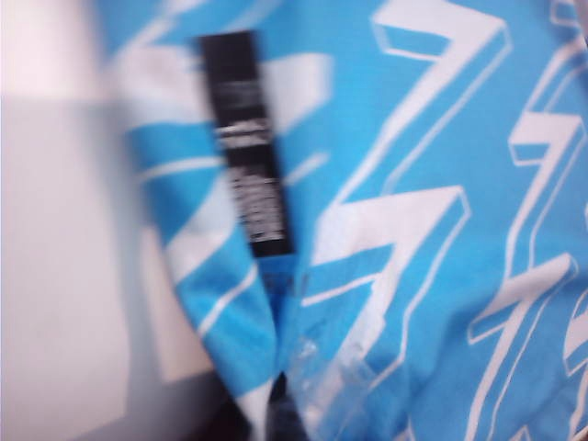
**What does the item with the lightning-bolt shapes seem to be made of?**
Fabric

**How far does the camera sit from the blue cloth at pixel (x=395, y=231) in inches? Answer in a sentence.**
The distance from the camera to the blue cloth at pixel (x=395, y=231) is 5.4 inches.

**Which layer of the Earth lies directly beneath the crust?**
The mantle lies directly beneath the Earth's crust.

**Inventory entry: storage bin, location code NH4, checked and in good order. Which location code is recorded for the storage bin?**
NH4

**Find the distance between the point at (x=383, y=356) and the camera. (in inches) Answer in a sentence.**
Looking through the camera, the point at (x=383, y=356) is about 5.1 inches away.

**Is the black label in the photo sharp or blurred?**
Blurred

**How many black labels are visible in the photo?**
There is one black label visible.

